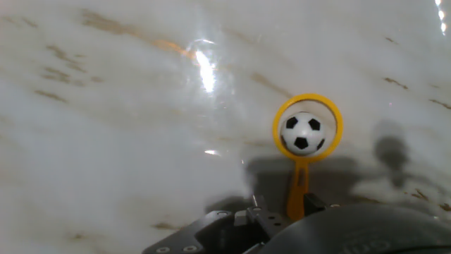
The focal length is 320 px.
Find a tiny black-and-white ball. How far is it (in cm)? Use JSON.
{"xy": [303, 131], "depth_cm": 24.4}
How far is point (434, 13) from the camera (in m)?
0.274
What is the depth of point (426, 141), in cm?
28.1
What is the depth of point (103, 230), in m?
0.280
